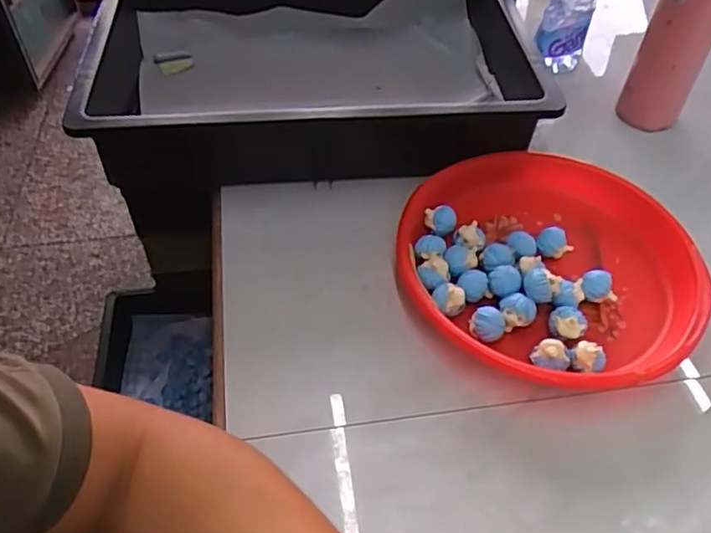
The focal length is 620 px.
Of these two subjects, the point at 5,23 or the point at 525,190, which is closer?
the point at 525,190

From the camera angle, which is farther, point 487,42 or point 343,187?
point 487,42

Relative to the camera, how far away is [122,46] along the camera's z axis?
2.361 feet

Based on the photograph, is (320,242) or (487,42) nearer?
(320,242)

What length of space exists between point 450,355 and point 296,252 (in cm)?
17.7

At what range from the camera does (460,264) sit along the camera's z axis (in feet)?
1.757

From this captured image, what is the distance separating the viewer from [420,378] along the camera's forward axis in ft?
1.586

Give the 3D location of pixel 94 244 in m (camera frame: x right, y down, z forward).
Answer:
(-0.631, -0.053, 1.505)

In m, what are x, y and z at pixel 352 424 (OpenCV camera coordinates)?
(-0.002, 0.117, 0.462)

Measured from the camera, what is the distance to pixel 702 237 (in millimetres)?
590

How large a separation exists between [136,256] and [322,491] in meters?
1.183

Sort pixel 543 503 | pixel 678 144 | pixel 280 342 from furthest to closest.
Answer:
pixel 678 144, pixel 280 342, pixel 543 503

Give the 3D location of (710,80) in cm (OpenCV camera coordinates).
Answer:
(43.8, -23.0, 76.0)

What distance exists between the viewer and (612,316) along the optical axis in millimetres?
520

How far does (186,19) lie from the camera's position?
74.6 centimetres

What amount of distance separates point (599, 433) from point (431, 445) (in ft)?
0.410

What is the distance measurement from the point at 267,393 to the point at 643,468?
27.9 centimetres

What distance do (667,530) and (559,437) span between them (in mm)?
88

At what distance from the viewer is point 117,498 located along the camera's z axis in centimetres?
35.2

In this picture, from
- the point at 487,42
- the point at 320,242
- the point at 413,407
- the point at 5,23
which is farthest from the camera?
the point at 5,23

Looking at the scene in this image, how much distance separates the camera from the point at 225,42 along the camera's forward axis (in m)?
0.765

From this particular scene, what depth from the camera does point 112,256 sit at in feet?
4.880

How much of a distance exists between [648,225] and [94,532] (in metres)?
0.495
